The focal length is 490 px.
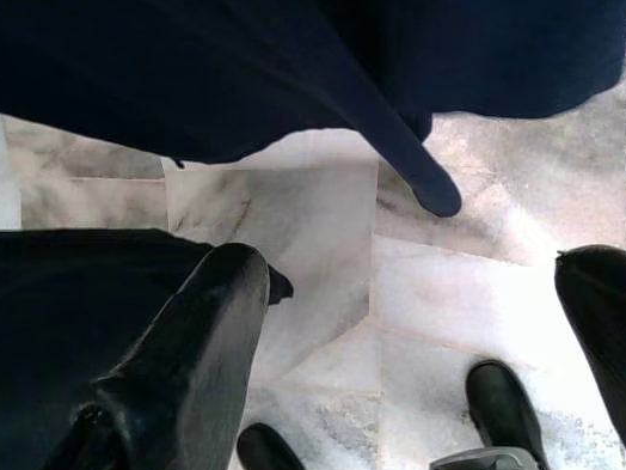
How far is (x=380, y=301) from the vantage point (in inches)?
25.63

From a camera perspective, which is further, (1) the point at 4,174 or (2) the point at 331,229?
(1) the point at 4,174

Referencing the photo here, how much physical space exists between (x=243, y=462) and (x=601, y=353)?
0.68 meters

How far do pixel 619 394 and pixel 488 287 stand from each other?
0.56m

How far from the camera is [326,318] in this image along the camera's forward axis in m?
0.67

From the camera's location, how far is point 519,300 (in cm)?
59.3

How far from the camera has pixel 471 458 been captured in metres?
0.33

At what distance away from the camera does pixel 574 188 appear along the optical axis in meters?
0.58

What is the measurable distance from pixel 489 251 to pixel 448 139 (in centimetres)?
16.0

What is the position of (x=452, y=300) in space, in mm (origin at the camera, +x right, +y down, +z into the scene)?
(183, 86, 620)

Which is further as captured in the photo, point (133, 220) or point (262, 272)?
point (133, 220)

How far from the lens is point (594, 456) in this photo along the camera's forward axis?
552mm

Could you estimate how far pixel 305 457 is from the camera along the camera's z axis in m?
0.67

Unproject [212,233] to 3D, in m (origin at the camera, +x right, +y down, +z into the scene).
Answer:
(-0.155, -0.002, 0.753)

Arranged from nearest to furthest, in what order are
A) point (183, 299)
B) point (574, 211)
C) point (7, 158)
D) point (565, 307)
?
point (183, 299), point (565, 307), point (574, 211), point (7, 158)

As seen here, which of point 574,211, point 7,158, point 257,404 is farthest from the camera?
point 7,158

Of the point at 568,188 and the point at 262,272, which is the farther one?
the point at 568,188

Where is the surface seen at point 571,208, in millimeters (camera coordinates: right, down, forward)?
(326, -33, 585)

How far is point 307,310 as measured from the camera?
0.69m

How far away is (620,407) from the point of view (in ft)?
0.26

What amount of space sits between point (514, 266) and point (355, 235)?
0.21m

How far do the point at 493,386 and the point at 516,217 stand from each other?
0.21 m

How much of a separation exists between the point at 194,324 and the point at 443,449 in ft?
2.05
